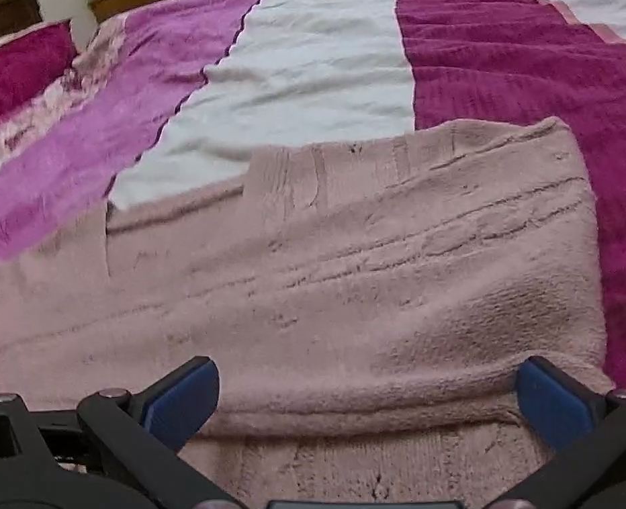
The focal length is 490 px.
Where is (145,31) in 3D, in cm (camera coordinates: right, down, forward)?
(-41.6, -53.1, 107.8)

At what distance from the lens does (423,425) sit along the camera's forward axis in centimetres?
14.3

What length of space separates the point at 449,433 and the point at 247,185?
0.730 feet

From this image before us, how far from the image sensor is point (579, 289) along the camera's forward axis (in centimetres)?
14.6

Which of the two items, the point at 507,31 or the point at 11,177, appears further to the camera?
the point at 11,177

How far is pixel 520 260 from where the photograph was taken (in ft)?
0.55

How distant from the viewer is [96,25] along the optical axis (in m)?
2.31

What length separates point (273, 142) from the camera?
15.16 inches

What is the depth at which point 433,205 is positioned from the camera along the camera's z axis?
22.4 cm

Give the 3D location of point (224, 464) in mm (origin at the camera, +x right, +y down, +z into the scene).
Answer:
(-31, 71, 157)

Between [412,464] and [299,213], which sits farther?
[299,213]

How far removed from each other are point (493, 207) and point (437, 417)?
0.333 ft

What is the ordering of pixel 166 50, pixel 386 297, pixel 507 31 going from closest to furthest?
pixel 386 297 < pixel 507 31 < pixel 166 50

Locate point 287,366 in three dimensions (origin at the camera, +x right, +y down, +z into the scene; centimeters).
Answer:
(-0.9, 3.9, 17.3)

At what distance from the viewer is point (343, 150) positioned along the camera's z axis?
0.30m

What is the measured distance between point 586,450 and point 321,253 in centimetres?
16.7

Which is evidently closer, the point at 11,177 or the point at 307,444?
the point at 307,444

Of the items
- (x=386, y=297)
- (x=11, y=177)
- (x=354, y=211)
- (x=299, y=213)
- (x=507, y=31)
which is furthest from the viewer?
(x=11, y=177)

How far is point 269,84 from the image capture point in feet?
1.72

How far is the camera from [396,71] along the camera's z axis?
416 millimetres

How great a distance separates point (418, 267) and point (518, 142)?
9.9 centimetres

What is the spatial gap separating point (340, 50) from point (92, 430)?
541 mm

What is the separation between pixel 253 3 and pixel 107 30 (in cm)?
52.8
